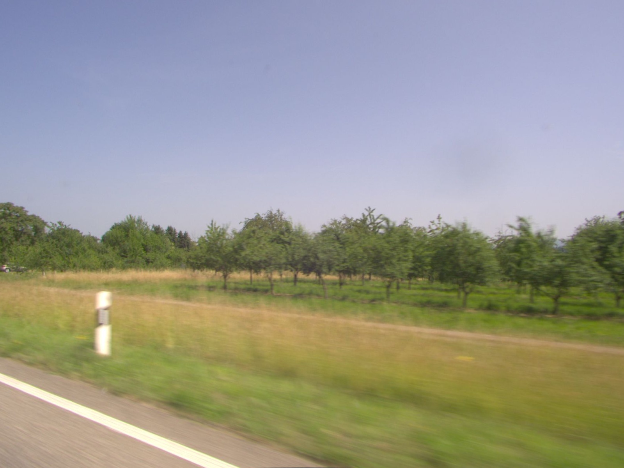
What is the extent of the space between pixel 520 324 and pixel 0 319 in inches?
717

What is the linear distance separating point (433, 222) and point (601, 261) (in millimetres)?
21334

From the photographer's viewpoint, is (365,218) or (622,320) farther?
(365,218)

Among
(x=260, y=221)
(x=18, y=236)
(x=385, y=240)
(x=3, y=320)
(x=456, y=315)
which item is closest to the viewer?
(x=3, y=320)

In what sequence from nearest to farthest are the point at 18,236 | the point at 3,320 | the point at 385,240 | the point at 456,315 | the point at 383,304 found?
the point at 3,320, the point at 456,315, the point at 383,304, the point at 385,240, the point at 18,236

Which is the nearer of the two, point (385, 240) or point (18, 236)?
point (385, 240)

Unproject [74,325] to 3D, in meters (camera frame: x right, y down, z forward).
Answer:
(-5.04, 1.85, 7.95)

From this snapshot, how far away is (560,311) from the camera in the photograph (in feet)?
65.6

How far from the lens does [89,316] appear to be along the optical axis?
8.68m

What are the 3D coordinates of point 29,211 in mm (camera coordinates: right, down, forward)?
(-19546, -1499, 25963)

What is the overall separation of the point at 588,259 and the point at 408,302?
8.91 metres

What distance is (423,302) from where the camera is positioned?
75.5 ft

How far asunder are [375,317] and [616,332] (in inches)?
373

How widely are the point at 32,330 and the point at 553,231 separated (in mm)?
21381

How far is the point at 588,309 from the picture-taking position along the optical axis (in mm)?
20314

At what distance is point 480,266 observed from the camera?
62.7 feet

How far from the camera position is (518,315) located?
19783 millimetres

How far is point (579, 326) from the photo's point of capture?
1636cm

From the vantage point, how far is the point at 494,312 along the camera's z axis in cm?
2066

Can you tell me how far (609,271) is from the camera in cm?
2122

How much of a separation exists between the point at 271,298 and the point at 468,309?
1138 cm

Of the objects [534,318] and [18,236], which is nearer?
[534,318]

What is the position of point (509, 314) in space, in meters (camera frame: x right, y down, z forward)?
(10.18, 4.01, 19.97)
